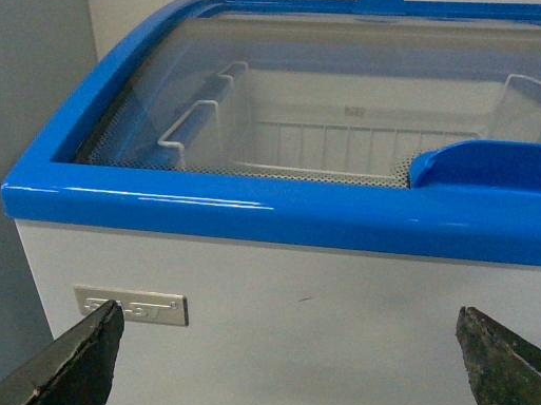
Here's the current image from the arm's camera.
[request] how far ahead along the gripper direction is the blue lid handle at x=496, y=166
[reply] About 13.2 centimeters.
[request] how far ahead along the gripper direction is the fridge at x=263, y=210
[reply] About 11.3 centimeters.
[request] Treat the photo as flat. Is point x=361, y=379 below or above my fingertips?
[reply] In the photo, point x=361, y=379 is below the fingertips.
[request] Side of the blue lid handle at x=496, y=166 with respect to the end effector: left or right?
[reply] That's right.
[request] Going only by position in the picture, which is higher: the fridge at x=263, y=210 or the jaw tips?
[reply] In the picture, the fridge at x=263, y=210 appears higher than the jaw tips.
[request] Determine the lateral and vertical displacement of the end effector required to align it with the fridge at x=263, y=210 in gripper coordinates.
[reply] Go 0.3 centimeters to the left and 2.9 centimeters down.
